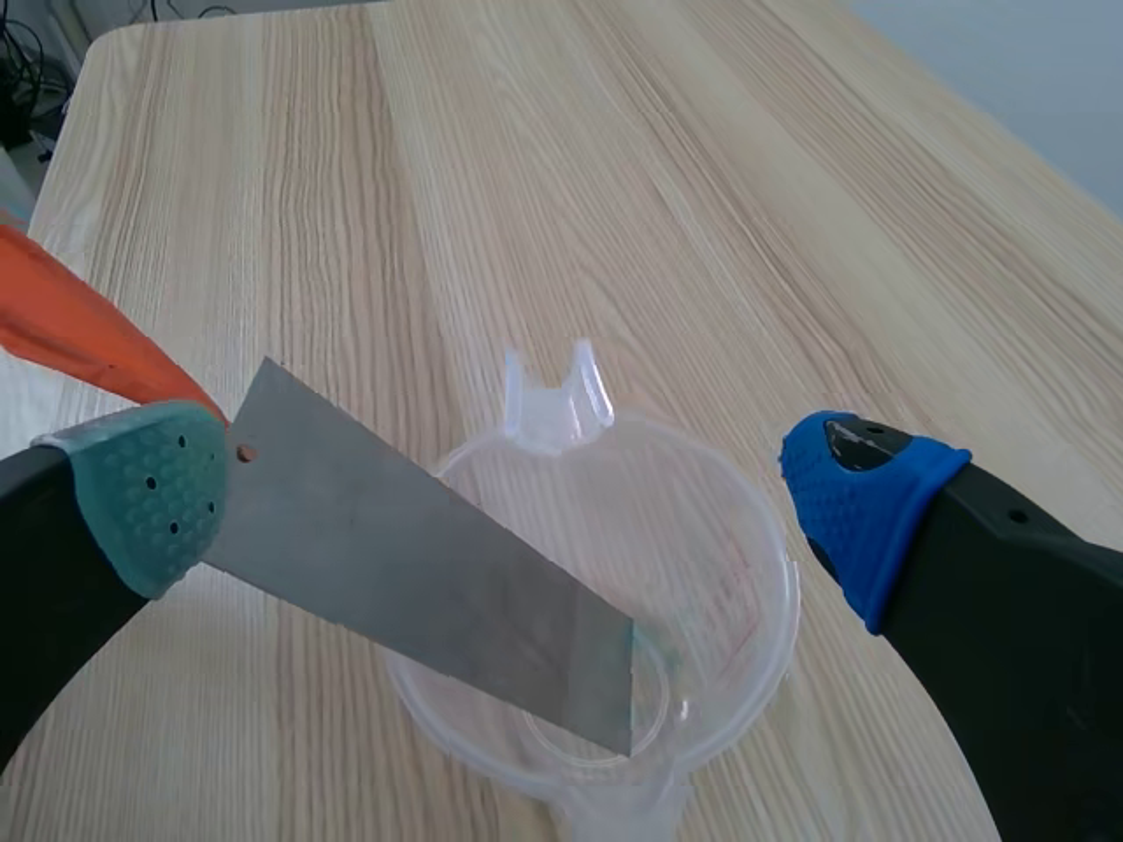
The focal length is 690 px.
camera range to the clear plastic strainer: 268 millimetres.
